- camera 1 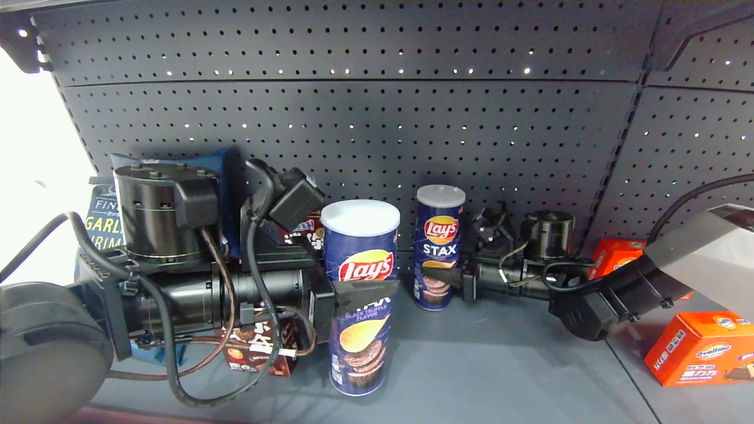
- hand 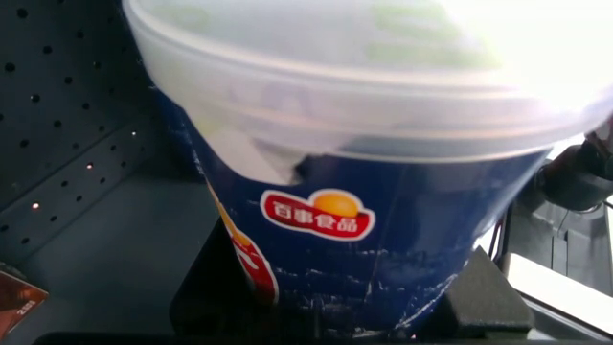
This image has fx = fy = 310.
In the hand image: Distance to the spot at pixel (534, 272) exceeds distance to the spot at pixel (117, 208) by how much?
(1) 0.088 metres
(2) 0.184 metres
1
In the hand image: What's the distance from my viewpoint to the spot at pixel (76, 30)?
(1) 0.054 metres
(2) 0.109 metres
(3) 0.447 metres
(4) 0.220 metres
4
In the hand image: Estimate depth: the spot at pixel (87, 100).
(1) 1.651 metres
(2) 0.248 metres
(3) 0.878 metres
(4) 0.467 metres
2
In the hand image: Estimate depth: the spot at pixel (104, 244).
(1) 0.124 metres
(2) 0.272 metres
2
